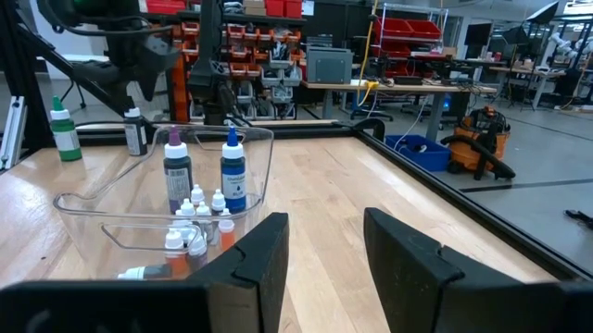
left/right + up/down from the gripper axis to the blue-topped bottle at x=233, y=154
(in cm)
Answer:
Left 8.2 centimeters / down 4.6 centimeters.
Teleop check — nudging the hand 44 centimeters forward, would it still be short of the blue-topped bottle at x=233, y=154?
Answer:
No.
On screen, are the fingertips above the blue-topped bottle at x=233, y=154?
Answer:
No.
